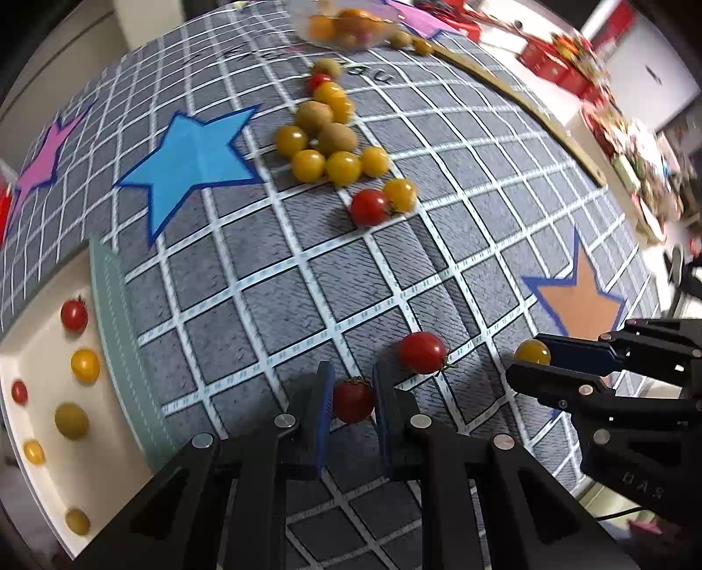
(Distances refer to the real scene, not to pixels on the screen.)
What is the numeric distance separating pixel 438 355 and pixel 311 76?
0.224 metres

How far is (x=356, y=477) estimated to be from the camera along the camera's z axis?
0.404 feet

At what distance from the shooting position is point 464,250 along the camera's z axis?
158mm

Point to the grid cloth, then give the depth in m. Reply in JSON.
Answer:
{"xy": [272, 280], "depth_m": 0.140}

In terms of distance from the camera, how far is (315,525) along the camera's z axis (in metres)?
0.113

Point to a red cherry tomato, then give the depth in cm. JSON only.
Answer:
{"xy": [353, 401], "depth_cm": 11.4}

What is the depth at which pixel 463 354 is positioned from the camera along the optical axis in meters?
0.144

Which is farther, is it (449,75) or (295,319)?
(449,75)

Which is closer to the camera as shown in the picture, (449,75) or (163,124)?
(163,124)

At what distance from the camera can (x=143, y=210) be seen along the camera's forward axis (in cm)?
14.0

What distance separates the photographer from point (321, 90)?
0.155 m

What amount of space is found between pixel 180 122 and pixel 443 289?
0.246 m

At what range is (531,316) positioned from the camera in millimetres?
155

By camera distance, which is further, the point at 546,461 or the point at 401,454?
the point at 546,461

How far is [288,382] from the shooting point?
13.1 centimetres

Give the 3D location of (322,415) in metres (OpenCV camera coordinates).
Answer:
(-0.010, 0.039, 0.084)

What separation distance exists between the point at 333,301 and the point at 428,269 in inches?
2.29

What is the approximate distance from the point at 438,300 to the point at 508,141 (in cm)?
18.4

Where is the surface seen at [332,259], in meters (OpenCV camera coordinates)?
(-0.012, -0.022, 0.147)
